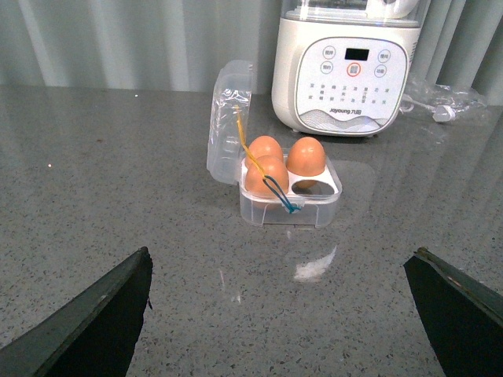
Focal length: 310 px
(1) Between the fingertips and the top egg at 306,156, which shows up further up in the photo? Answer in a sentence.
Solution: The top egg at 306,156 is further up in the photo.
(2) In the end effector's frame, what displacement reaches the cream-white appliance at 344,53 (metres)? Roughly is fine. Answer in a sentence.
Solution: It needs 0.12 m to the right, 0.02 m up and 0.38 m forward.
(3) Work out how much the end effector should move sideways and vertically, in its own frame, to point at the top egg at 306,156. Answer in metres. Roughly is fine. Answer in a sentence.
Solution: The gripper should go 0.05 m to the right and 0.06 m down.
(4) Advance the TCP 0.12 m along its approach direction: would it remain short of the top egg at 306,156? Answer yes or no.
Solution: yes
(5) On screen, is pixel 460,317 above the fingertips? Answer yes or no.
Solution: No.
